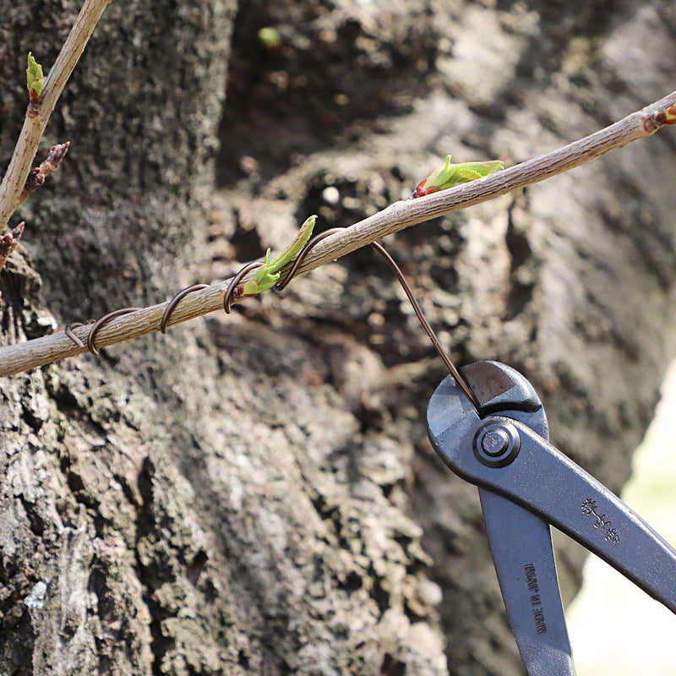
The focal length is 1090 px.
### Could a parallel gripper set to 2.9 cm close around the pivot bolt?
yes

### Hey, how wide's the small green shoot at pixel [455, 175]?
I'd put it at 0.7 cm.

### So how long's the twig at pixel [44, 169]?
Looks like 2.0 cm.

### Work out how long the small green shoot at pixel [455, 175] is.
I'd say 2.2 cm.

